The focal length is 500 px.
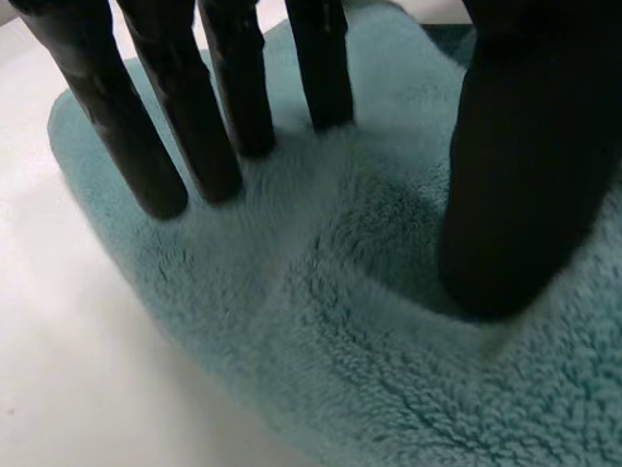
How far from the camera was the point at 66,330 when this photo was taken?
0.23m

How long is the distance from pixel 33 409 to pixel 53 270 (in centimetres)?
8.1

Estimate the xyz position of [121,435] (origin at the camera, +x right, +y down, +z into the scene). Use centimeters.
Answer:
(-7.3, 7.8, 18.9)

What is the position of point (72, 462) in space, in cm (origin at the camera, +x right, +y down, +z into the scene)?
(-9.1, 8.7, 18.6)

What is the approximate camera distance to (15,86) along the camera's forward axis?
0.48 m

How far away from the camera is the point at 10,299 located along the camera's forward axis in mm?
256

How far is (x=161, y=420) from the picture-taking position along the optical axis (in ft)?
0.62

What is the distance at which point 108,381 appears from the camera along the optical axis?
0.680 ft

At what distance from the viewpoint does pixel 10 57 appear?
1.764ft

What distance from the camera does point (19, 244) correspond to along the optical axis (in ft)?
0.94

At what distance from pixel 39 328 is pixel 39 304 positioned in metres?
0.02

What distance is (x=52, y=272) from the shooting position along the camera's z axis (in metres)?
0.26

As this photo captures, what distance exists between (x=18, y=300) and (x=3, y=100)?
28.8cm

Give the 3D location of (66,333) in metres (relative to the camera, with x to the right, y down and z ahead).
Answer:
(-0.114, 0.047, 0.231)

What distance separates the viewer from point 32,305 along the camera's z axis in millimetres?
249
